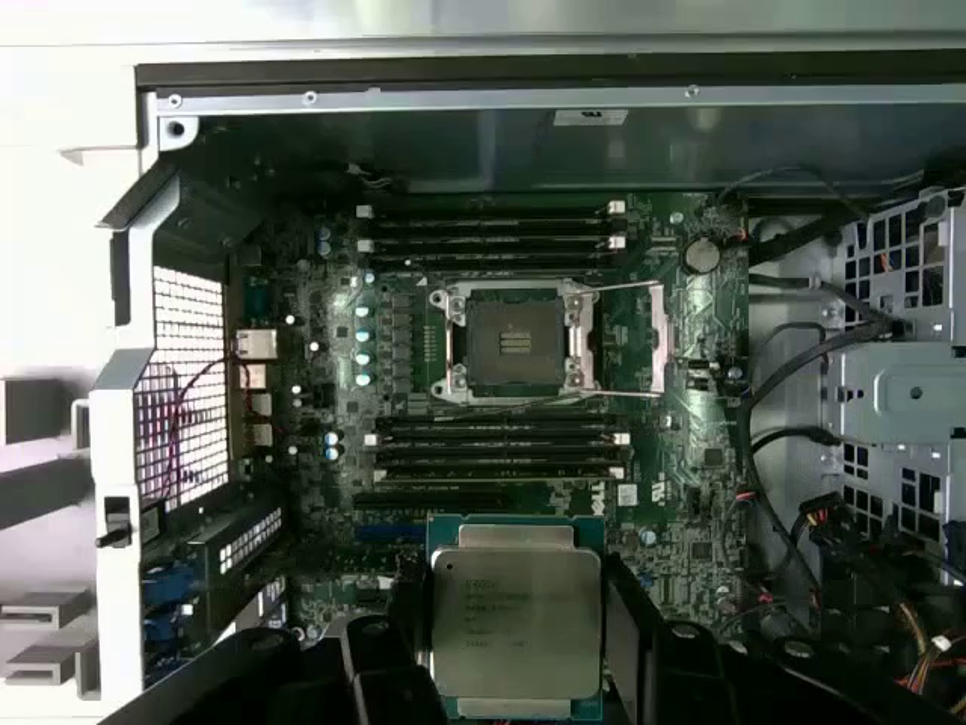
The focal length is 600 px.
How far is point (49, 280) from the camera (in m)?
0.386
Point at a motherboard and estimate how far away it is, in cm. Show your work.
Pixel: (507, 354)
Edge pixels: (243, 419), (733, 411)
Span in pixels = sqrt((733 - 243)^2 + (419 - 411)^2) = 490 px
Physical span ≈ 29.3 cm
Distance from the camera = focal length * physical span / span in pixels = 600 * 29.3 / 490 = 35.9 cm
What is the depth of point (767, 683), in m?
0.105
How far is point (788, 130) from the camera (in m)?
0.255
